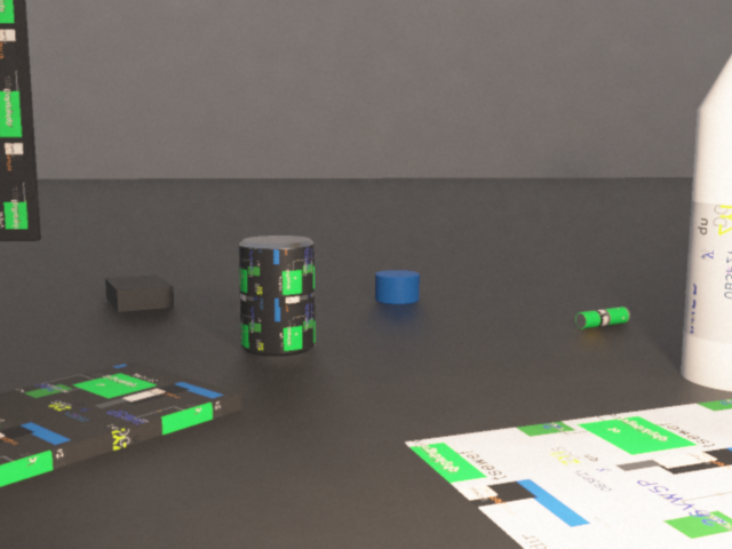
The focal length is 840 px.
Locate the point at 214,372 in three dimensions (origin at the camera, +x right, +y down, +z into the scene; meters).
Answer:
(-0.137, 0.088, 0.758)

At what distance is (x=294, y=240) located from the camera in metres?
0.817

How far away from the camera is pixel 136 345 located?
85.3cm

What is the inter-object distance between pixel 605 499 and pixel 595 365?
0.301 m

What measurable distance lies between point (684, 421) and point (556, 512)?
0.202m

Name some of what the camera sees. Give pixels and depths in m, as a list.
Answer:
- battery [602,317]: 0.929 m
- cylinder [397,287]: 1.059 m
- box [138,293]: 1.021 m

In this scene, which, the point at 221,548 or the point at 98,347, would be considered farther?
the point at 98,347

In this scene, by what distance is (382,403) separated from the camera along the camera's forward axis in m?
0.671

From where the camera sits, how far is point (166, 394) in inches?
25.69

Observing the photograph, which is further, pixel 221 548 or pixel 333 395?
pixel 333 395

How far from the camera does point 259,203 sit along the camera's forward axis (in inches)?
105.44

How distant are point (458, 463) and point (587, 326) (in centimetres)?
42.4

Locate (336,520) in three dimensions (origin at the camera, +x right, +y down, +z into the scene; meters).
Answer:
(-0.016, 0.137, 0.465)

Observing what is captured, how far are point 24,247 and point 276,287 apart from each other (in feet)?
3.263

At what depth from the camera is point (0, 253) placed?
153.0 cm

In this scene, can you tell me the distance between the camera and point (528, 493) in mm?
501

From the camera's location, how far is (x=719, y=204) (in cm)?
68.9

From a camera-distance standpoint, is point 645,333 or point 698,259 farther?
point 645,333
